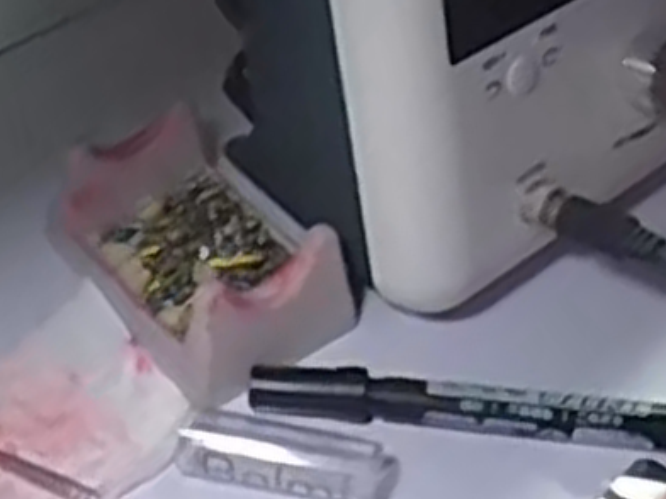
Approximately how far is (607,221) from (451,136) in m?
0.056

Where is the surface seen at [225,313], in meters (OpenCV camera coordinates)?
(-0.032, 0.019, 0.407)

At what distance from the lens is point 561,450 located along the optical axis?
1.355 feet

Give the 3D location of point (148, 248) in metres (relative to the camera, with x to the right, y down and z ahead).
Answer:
(-0.061, -0.001, 0.455)

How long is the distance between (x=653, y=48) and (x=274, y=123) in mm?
133

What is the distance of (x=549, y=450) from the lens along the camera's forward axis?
413 mm

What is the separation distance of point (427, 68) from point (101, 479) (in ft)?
0.500

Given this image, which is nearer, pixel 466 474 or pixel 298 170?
pixel 466 474

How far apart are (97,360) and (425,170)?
11.9 cm

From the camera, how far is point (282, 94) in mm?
437

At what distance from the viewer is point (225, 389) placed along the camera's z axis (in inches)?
16.52

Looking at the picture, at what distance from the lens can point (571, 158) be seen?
44.9 cm

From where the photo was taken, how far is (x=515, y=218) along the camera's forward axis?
1.437ft

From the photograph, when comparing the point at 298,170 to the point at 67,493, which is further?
the point at 298,170

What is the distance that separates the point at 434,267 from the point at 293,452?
0.074 meters

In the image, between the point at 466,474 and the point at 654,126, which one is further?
the point at 654,126

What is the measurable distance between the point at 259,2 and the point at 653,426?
180 millimetres

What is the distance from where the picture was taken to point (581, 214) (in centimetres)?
42.1

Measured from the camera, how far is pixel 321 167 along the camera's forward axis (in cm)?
43.7

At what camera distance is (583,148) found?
1.479 ft

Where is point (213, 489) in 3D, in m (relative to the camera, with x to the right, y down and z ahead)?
(-0.034, 0.069, 0.396)
